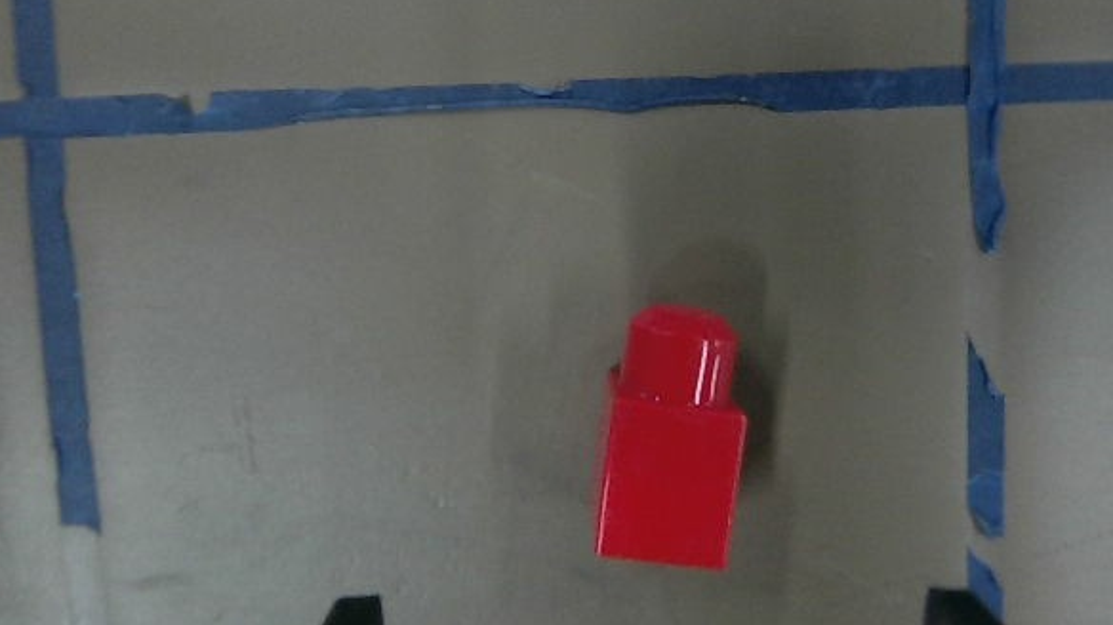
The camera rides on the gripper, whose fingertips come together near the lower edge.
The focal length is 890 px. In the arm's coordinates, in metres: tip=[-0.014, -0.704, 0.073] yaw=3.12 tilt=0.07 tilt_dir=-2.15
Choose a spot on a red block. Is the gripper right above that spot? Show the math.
Red block: at (675, 444)
Going straight down, the gripper lands at: (628, 537)
Gap right in the image ≈ 0.011 m
Gap up in the image ≈ 0.021 m
Image right, in the arm's axes = (cos(yaw), sin(yaw)) = (cos(3.12), sin(3.12)) = (-1.000, 0.022)
Image up, in the arm's axes = (-sin(yaw), cos(yaw)) = (-0.022, -1.000)
Move = gap right * image right + gap up * image up = 0.011 * (-1.000, 0.022) + 0.021 * (-0.022, -1.000) = (-0.011, -0.021) m
New position = tip + move = (-0.014, -0.704) + (-0.011, -0.021) = (-0.025, -0.725) m
Distance to move = sqrt((-0.011)^2 + (-0.021)^2) = 0.024 m
Lined up (within 0.02 m)? 0.024 >= 0.02, so no
